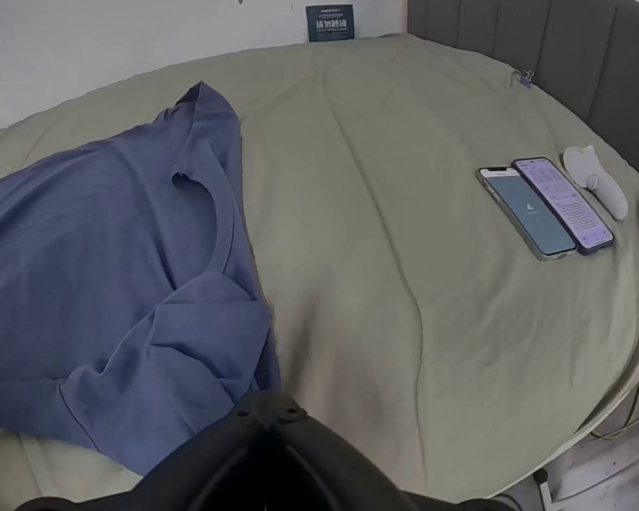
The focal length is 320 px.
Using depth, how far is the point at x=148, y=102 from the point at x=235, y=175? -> 42.4 centimeters
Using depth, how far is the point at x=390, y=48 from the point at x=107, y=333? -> 91.1 centimeters
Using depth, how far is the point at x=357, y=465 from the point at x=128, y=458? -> 15.9 centimeters
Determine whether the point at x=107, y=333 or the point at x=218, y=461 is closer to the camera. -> The point at x=218, y=461, it seems.
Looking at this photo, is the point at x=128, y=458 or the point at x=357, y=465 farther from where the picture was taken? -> The point at x=128, y=458 is deeper.
